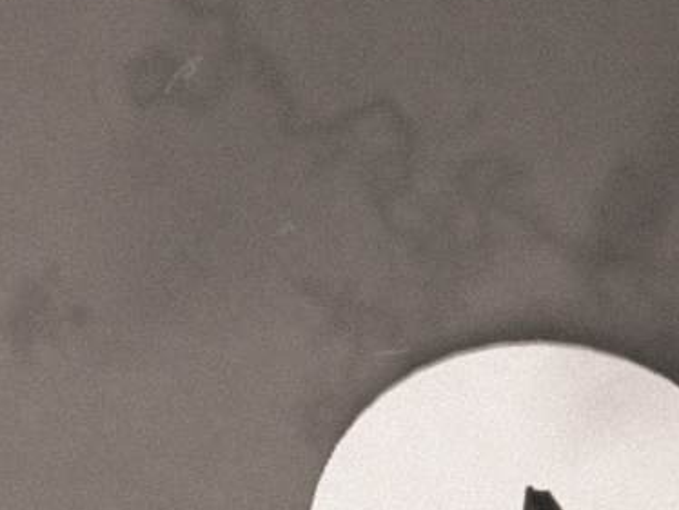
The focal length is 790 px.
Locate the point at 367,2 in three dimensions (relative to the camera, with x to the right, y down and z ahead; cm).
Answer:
(0.5, -4.5, 14.2)

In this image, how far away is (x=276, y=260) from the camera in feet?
0.490

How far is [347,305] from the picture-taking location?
14.8 centimetres

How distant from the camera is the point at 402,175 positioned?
144 mm

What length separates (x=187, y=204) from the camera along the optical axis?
0.150 meters

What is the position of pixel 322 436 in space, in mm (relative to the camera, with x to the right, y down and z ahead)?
(-3, 35, 152)

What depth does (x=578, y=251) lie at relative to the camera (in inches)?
5.58

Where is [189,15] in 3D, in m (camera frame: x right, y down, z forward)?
(-0.028, -0.045, 0.146)

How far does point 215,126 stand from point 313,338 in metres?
0.044

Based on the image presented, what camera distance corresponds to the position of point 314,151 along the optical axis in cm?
14.6

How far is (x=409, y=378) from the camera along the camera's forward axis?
0.145m

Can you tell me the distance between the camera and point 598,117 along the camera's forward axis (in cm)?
13.9

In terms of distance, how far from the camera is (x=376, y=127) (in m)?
0.144
